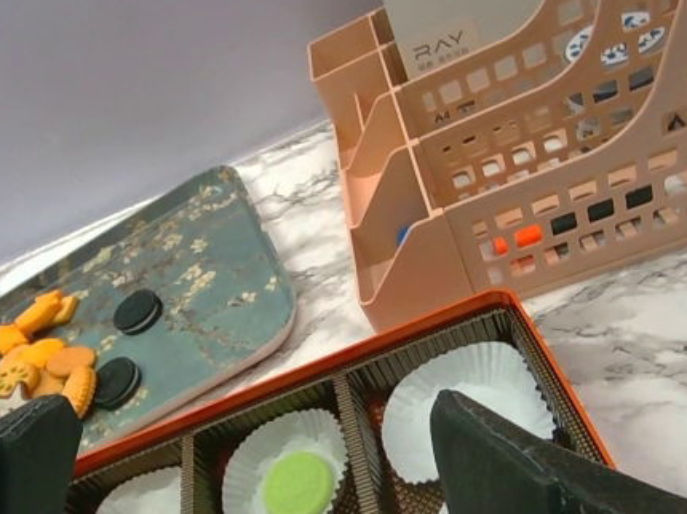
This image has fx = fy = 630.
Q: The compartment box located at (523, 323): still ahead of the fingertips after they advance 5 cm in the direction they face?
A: Yes.
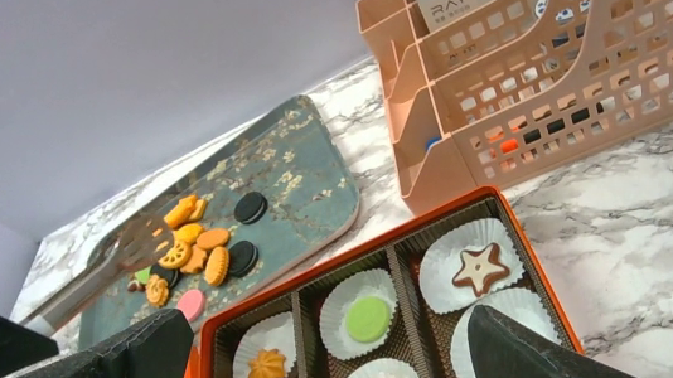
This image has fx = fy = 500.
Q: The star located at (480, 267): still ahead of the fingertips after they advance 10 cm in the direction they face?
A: Yes.
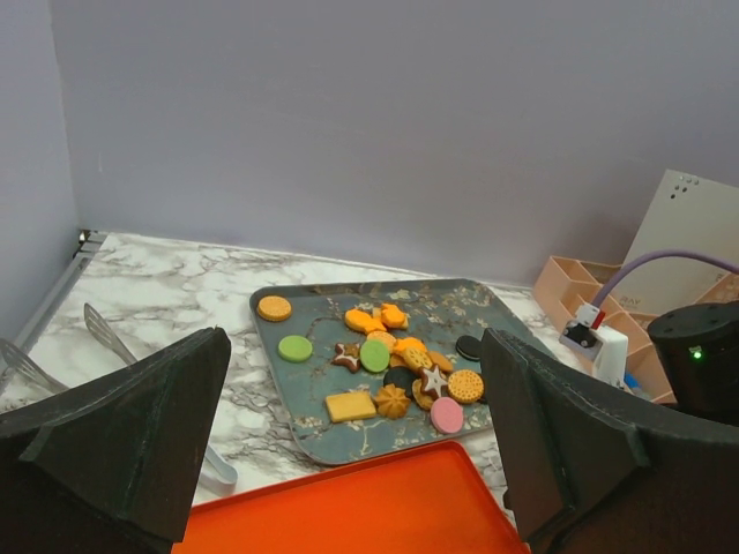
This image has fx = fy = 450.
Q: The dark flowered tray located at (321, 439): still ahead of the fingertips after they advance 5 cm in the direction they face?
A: Yes.
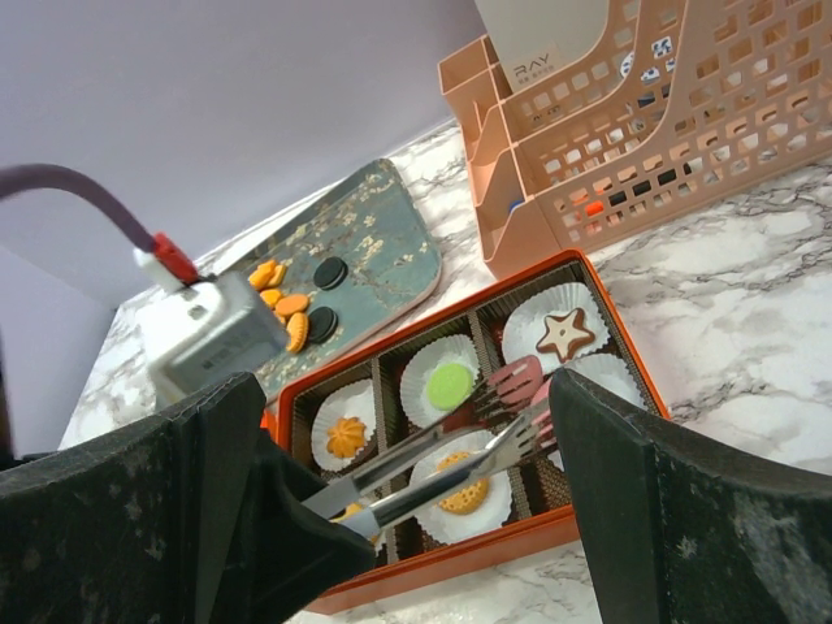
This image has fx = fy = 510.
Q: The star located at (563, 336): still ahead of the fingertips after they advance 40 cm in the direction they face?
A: No.
